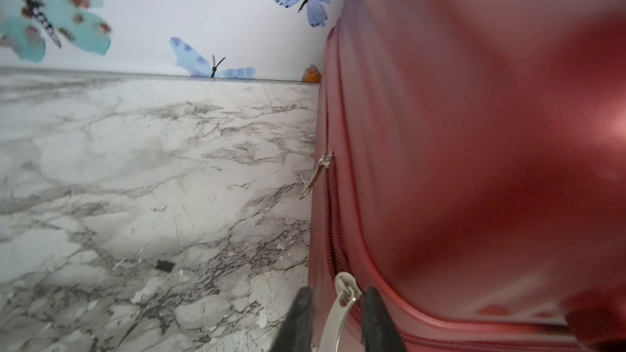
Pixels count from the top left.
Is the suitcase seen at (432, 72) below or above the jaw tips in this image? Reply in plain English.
In the image, the suitcase seen at (432, 72) is above the jaw tips.
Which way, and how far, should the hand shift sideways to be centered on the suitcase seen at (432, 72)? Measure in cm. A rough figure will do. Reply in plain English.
The left/right displacement of the suitcase relative to the tool tip is 4 cm to the right.
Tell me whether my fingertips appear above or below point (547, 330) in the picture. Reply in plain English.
In the picture, the fingertips are above point (547, 330).
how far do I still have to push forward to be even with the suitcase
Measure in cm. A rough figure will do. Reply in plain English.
Only counting the approach direction, the suitcase is forward of the fingertip plane by 5 cm.
